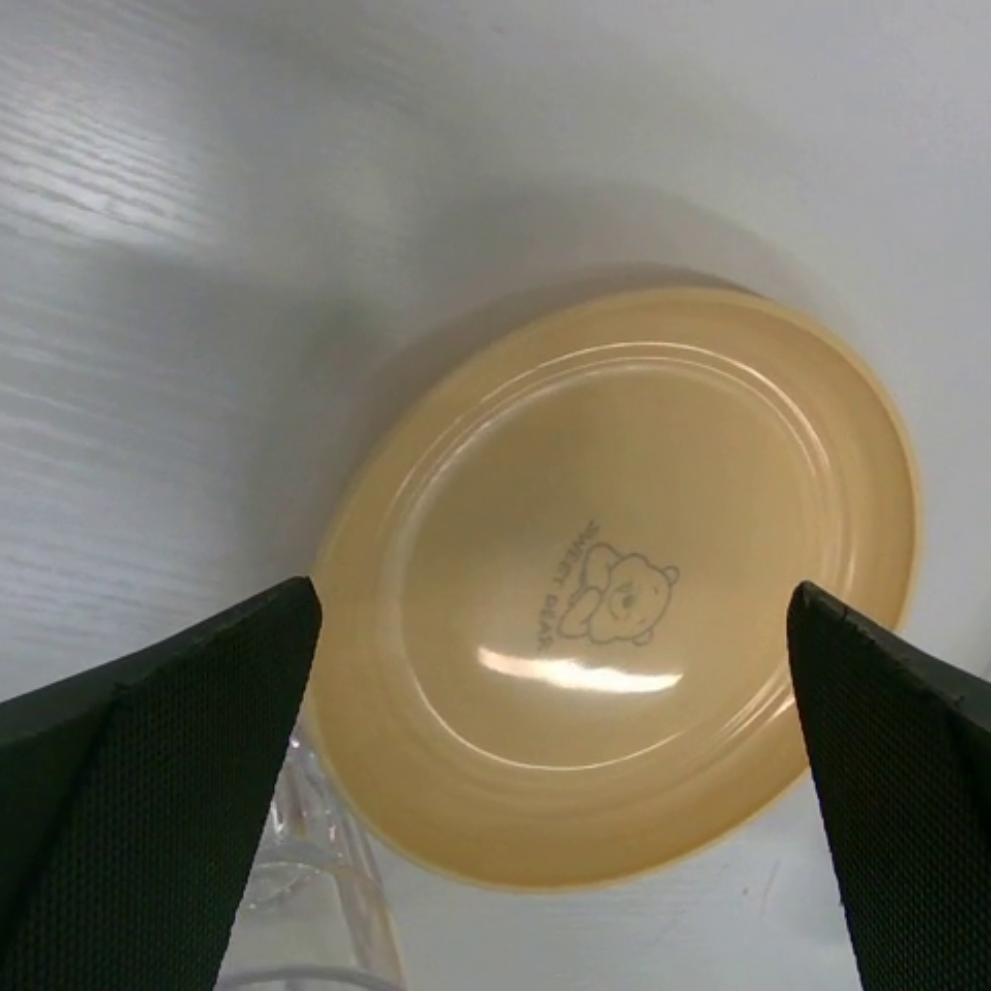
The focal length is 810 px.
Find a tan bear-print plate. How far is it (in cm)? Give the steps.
Position in the image: (564, 558)
Endpoints: (429, 863), (781, 308)
Size in the image = √((781 − 429)² + (863 − 308)²) = 657 px
True size ≈ 19.5 cm
Depth = focal length × true size ÷ size in the image = 810 × 19.5 ÷ 657 = 24.0 cm
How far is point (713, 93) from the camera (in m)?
0.21
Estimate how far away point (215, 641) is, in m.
0.11
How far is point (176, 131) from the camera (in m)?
0.17
